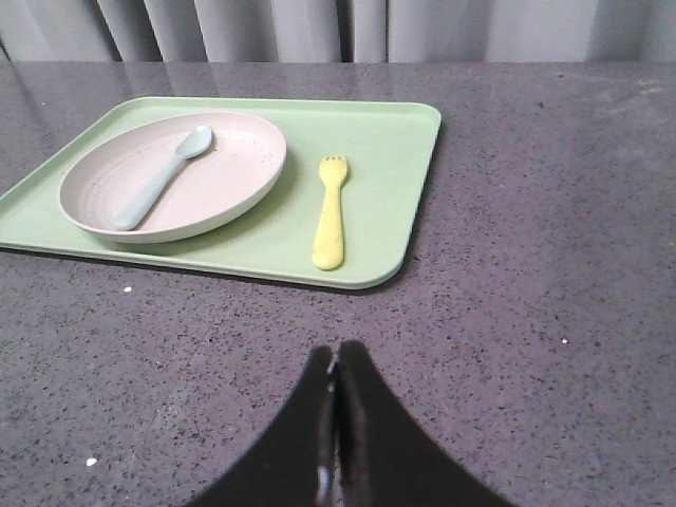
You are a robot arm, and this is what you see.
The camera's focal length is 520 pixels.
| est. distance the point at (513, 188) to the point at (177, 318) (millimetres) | 279 |
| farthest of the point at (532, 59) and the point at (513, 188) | point at (532, 59) |
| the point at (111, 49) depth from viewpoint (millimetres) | 786 |
